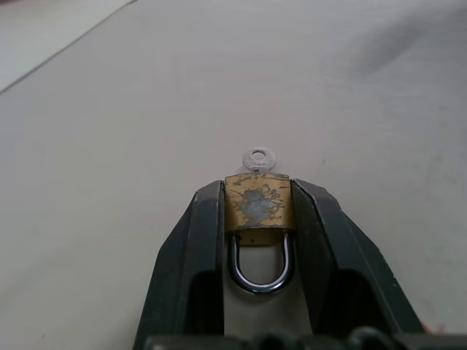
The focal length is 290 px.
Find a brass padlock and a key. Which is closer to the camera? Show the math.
Brass padlock: at (258, 203), depth ≈ 9.0 cm
Key: at (258, 160), depth ≈ 11.6 cm
Depths: 9.0 < 11.6
Closer: brass padlock
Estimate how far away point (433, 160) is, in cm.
11.4
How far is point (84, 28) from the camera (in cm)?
21.7
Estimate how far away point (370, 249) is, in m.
0.063
